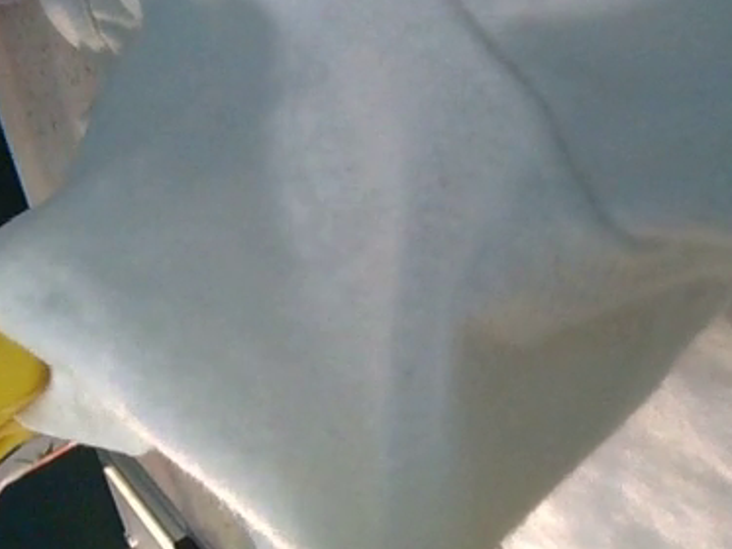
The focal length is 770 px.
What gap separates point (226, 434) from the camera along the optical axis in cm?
10.4

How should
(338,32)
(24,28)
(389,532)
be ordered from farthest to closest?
(24,28) > (338,32) > (389,532)

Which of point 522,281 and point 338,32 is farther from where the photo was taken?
point 338,32

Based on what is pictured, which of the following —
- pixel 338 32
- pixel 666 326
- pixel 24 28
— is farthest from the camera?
pixel 24 28

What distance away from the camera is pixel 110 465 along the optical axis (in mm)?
607

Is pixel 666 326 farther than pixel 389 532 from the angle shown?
Yes

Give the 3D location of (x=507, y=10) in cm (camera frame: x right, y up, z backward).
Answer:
(2.0, 3.8, -11.4)

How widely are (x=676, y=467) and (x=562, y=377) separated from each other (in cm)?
3.3

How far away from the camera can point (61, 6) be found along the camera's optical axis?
0.294m

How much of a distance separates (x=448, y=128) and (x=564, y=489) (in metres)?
0.075

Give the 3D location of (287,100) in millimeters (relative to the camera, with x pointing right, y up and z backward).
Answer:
(-14, 30, -140)

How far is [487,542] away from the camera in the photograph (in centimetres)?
9.0

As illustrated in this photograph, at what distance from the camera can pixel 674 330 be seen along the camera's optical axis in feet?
0.357

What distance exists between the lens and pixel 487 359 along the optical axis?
102 mm

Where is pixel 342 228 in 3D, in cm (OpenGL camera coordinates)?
(-0.4, 0.7, -12.1)

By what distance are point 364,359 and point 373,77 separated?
5.0 cm

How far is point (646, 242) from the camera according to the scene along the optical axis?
10.2 centimetres

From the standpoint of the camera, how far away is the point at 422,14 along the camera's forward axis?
124mm

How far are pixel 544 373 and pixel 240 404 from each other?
4.2cm

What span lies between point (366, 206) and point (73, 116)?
0.264 m

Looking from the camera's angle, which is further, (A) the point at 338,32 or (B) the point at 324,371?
(A) the point at 338,32

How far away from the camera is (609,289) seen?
0.104 meters

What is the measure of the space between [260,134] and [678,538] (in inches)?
3.98
